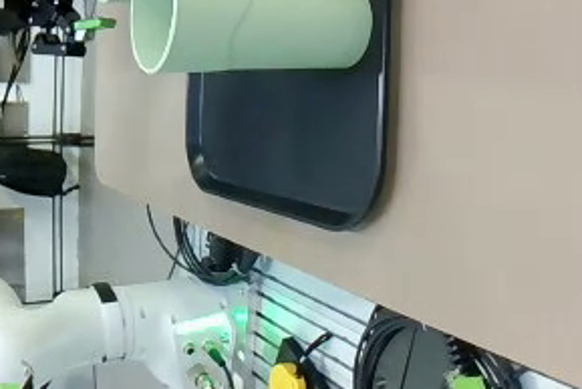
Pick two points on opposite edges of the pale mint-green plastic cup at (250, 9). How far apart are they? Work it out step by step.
True span ≈ 17.1 cm
Edges: (131, 9), (369, 9)
Apparent span = 369 - 131 = 238 px
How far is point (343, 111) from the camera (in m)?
0.552
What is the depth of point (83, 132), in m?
4.413
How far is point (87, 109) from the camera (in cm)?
440.7
